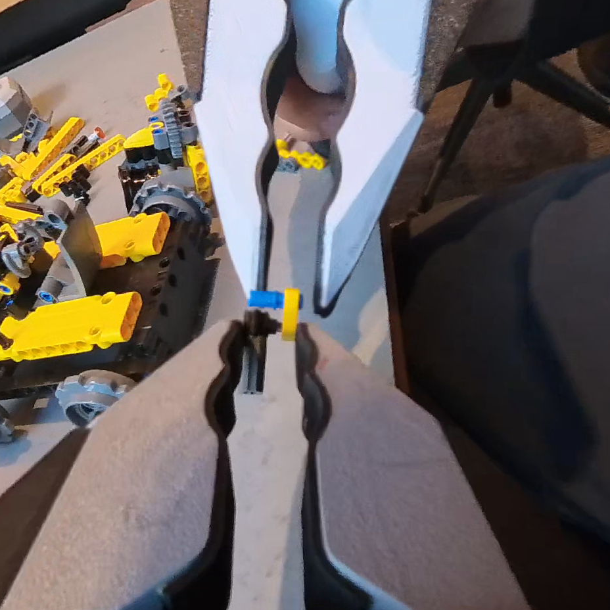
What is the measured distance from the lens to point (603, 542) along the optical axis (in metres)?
0.27

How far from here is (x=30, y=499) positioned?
0.07 metres

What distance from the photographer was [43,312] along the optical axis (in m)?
0.23

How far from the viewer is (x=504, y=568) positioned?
0.07 meters

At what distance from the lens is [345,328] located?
21.7cm

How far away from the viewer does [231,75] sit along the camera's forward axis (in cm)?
17.2

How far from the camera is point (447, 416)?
1.084 ft

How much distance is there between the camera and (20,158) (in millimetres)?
437
